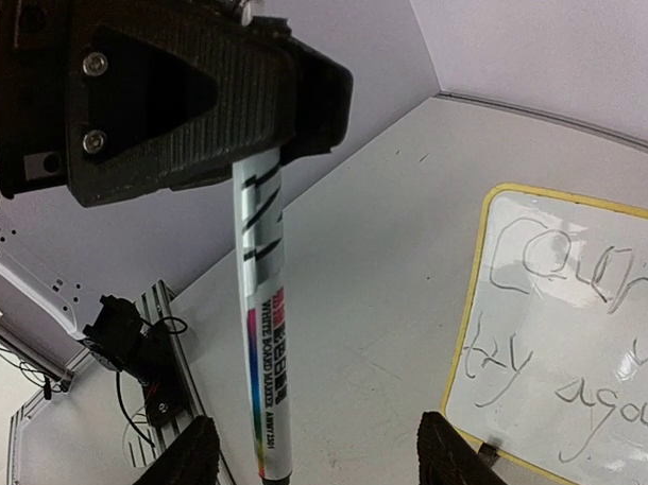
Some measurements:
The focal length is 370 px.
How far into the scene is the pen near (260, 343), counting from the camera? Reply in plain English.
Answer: The depth is 0.078 m.
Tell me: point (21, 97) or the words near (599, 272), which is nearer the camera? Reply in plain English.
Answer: That would be point (21, 97).
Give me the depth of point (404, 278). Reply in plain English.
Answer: 0.453 m or so.
